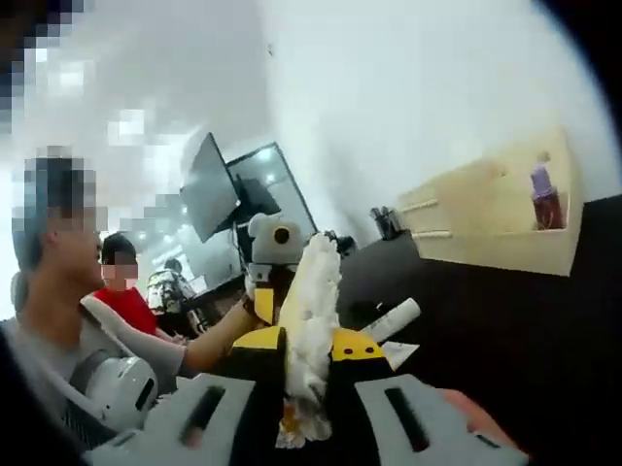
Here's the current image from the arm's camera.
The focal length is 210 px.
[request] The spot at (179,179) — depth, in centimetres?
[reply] 242.9 centimetres
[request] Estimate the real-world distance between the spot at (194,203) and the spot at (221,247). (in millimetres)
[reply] 1637 millimetres
